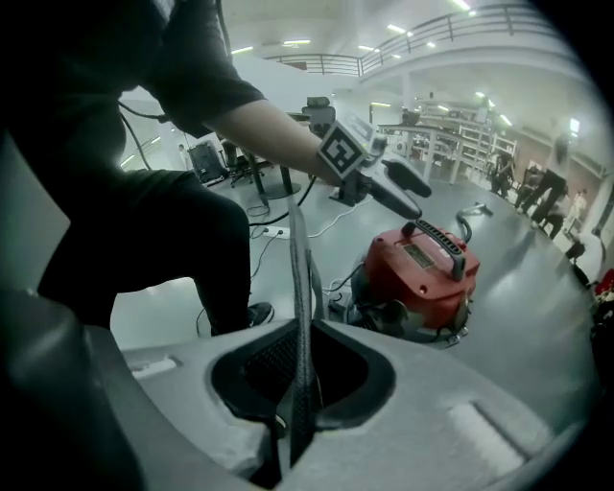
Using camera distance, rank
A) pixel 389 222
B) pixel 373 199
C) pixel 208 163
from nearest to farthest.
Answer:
1. pixel 389 222
2. pixel 373 199
3. pixel 208 163

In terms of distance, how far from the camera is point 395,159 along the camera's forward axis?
0.723ft

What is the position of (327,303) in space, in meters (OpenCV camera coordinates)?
(0.078, 0.246, 0.593)

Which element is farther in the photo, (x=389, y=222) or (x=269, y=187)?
(x=269, y=187)

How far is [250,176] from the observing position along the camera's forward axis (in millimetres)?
2493

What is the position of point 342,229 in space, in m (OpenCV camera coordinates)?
(0.232, -0.118, 0.981)

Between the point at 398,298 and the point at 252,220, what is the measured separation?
128.2cm

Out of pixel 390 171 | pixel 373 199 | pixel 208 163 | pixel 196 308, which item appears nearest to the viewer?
pixel 390 171

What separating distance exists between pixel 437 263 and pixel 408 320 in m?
0.109

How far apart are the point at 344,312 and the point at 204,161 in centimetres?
365.0

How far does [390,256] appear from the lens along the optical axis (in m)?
0.219

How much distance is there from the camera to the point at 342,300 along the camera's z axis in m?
0.517

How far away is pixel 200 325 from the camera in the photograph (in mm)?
583

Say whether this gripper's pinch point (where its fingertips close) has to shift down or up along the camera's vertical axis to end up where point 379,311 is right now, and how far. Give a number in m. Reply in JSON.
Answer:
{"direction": "down", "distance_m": 0.044}

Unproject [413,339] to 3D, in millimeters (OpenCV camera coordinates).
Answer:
(173, 153, 183)

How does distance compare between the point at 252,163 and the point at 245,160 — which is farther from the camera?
the point at 245,160

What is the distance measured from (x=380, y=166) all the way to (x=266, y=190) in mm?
1820

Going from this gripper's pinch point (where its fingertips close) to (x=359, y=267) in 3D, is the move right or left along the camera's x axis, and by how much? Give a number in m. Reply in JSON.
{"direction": "right", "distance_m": 0.112}

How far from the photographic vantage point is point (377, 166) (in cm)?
20.3

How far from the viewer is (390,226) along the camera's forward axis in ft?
3.108

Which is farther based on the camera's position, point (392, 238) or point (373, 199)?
point (373, 199)

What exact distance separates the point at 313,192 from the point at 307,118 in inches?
30.74

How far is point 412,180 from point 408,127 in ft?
7.002

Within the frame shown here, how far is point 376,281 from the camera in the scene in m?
0.230

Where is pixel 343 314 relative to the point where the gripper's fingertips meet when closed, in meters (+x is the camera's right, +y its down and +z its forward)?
(0.135, 0.198, 0.392)

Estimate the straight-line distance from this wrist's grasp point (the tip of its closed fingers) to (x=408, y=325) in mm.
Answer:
178

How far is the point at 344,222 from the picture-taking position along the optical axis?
104.8 centimetres
